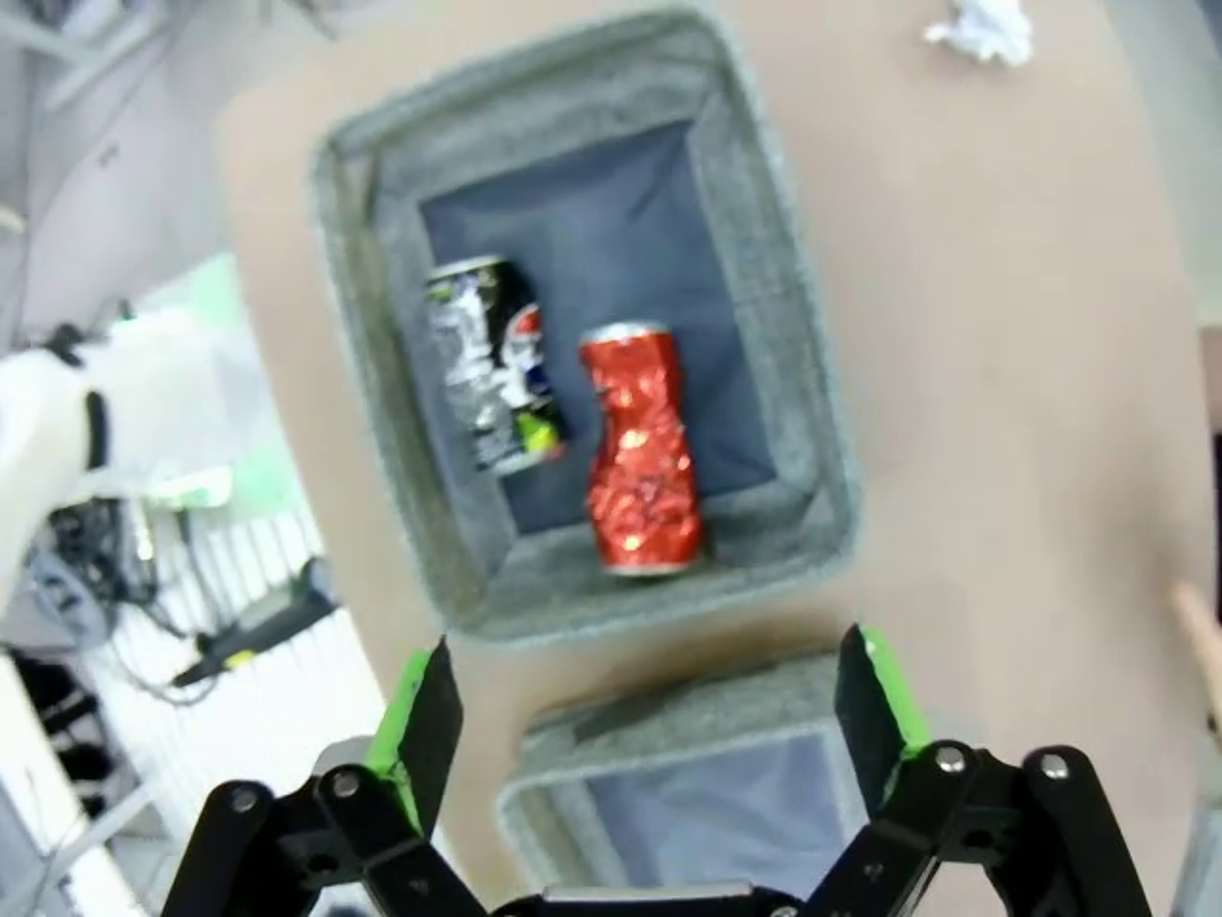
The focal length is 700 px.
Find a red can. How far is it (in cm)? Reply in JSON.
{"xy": [642, 501], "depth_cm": 35.2}
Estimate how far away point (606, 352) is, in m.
0.336
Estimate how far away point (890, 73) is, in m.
0.339
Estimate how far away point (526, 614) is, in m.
0.367
